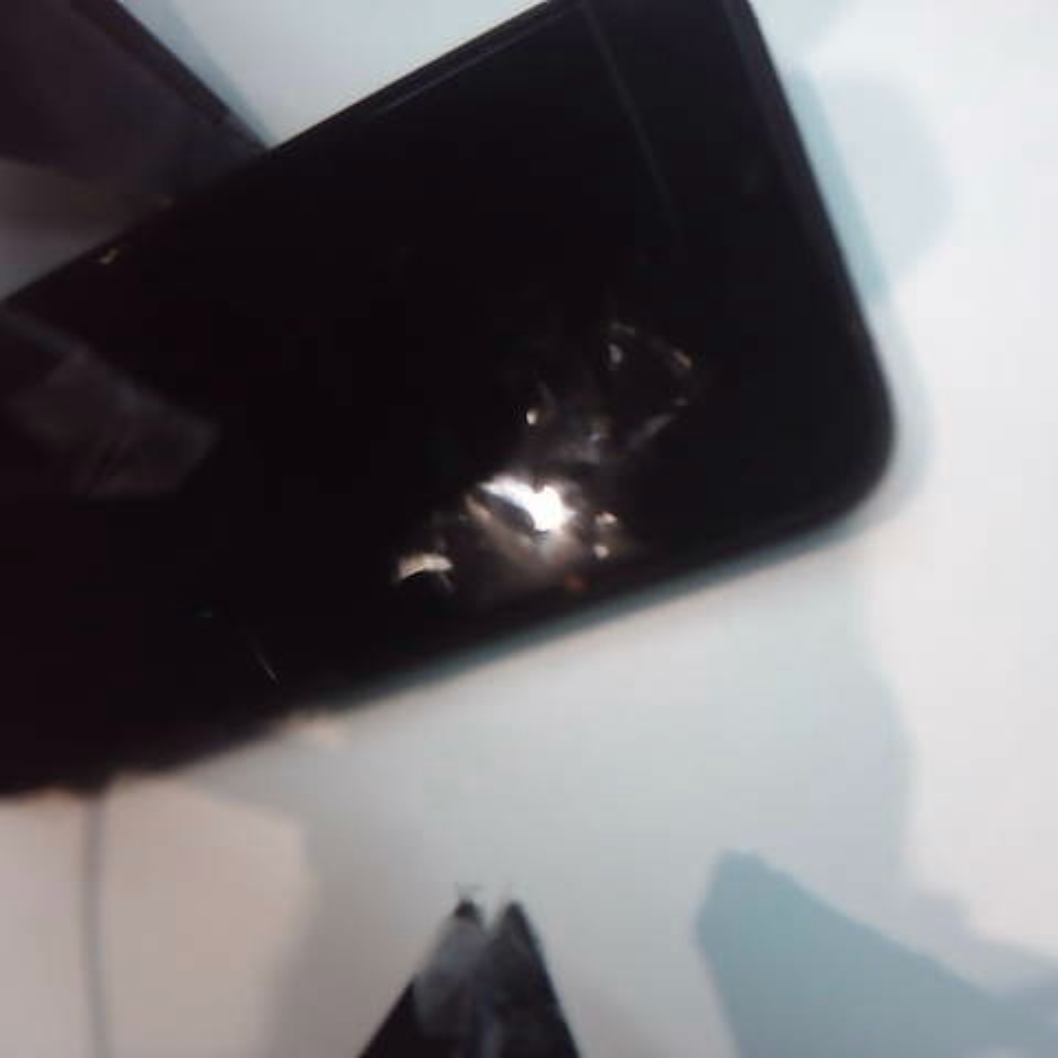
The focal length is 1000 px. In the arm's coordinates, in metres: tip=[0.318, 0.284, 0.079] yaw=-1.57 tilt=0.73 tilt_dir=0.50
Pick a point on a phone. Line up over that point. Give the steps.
Phone: pixel (516, 336)
Spot straight below the gripper: (642, 826)
Offset right in the picture ≈ -0.015 m
Offset up in the picture ≈ 0.066 m
Picture right, in the arm's axes = (cos(yaw), sin(yaw)) = (cos(-1.57), sin(-1.57)) = (0.001, -1.000)
Picture up, in the arm's axes = (-sin(yaw), cos(yaw)) = (1.000, 0.001)
Move = offset right × picture right + offset up × picture up = -0.015 × (0.001, -1.000) + 0.066 × (1.000, 0.001) = (0.066, 0.015) m
Goal = tip + move = (0.318, 0.284) + (0.066, 0.015) = (0.384, 0.299) m
Length of the move = √(0.066² + 0.015²) = 0.068 m
Already lined up (within 0.02 m)? 0.068 ≥ 0.02, so no
